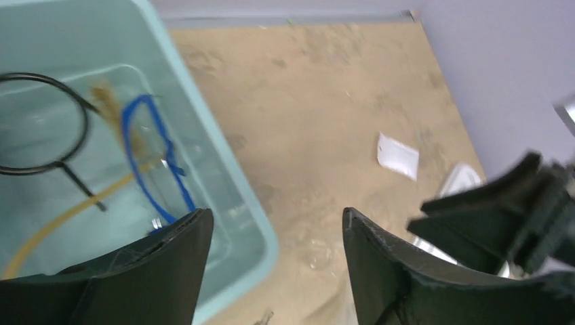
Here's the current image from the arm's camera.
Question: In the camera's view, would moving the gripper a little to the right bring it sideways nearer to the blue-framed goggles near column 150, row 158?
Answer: no

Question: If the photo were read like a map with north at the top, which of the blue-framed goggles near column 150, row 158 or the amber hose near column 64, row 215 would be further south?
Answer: the amber hose

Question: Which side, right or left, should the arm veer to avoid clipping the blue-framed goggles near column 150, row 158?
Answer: right

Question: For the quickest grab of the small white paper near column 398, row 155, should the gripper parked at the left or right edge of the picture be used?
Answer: right

